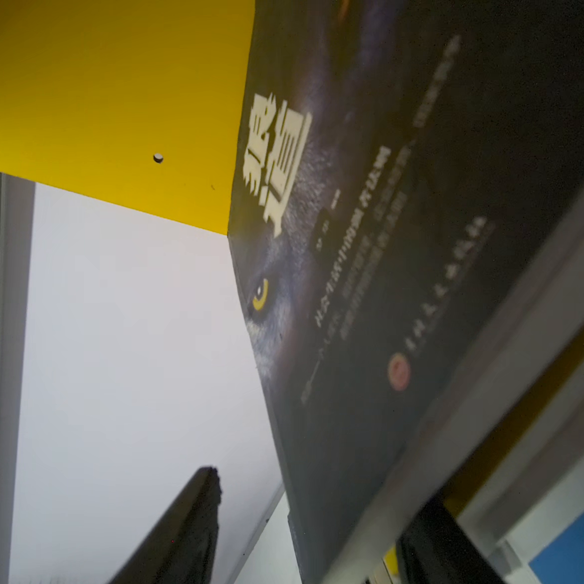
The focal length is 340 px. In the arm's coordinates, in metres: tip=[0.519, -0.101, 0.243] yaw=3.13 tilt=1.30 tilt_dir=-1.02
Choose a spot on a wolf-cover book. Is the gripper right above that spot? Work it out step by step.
Wolf-cover book: pixel (424, 233)
Spot straight below the gripper: (303, 482)
Error right in the image ≈ 0.063 m
Error up in the image ≈ 0.038 m
Image right, in the arm's axes = (cos(yaw), sin(yaw)) = (cos(3.13), sin(3.13)) = (-1.000, 0.012)
Image up, in the arm's axes = (-sin(yaw), cos(yaw)) = (-0.012, -1.000)
Move = error right * image right + error up * image up = 0.063 * (-1.000, 0.012) + 0.038 * (-0.012, -1.000) = (-0.063, -0.037) m
Goal = tip + move = (0.519, -0.101) + (-0.063, -0.037) = (0.456, -0.138) m
Length of the move = sqrt((-0.063)^2 + (-0.037)^2) = 0.073 m
Lined up (within 0.02 m)? 0.073 >= 0.02, so no
